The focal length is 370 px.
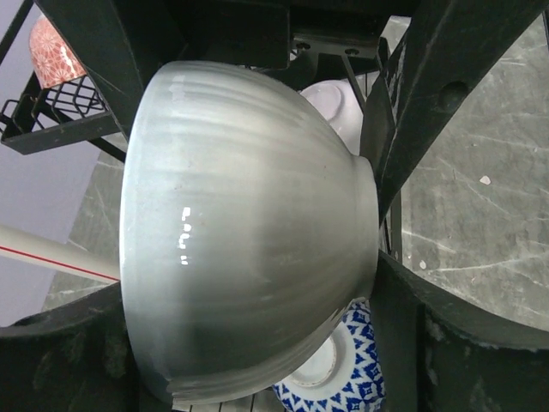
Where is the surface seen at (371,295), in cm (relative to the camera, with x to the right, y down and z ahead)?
(3.4, 3.1, 12.7)

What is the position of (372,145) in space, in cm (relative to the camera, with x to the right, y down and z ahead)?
(3.4, -2.1, 12.8)

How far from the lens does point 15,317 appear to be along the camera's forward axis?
1.882ft

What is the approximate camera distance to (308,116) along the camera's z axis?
4.24 inches

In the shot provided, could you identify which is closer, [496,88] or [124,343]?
[124,343]

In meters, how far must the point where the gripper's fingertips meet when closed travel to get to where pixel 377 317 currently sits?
0.046

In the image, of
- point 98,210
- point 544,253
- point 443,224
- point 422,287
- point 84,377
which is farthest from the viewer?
point 98,210

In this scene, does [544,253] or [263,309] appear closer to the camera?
[263,309]

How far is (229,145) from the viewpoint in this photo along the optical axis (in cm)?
8.9

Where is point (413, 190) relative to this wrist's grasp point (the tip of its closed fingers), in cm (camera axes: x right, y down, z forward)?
(14.7, -3.6, 24.2)

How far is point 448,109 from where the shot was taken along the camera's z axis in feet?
0.325

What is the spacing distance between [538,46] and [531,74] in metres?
0.038

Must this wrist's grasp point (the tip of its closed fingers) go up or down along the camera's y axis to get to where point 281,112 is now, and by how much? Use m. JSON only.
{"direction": "up", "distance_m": 0.044}

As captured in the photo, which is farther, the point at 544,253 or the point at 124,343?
the point at 544,253

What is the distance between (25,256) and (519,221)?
44.5 centimetres

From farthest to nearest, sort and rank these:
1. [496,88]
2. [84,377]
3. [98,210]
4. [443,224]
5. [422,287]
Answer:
[98,210] > [496,88] > [443,224] > [422,287] > [84,377]

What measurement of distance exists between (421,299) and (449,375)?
23 mm

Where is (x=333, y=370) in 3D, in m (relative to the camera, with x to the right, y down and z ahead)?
(0.046, 0.127, 0.282)

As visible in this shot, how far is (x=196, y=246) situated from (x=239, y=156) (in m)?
0.024

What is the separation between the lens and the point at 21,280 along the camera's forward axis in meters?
0.585

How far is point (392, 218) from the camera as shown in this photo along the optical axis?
1.275ft

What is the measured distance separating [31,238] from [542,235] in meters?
0.454

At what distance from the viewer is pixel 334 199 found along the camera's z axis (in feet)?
0.336

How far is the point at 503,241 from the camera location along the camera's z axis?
33.0 cm

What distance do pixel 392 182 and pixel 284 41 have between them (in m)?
0.063

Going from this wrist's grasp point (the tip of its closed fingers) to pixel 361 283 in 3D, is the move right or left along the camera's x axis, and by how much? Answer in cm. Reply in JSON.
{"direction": "right", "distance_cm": 2.4}

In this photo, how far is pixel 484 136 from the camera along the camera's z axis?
379 mm
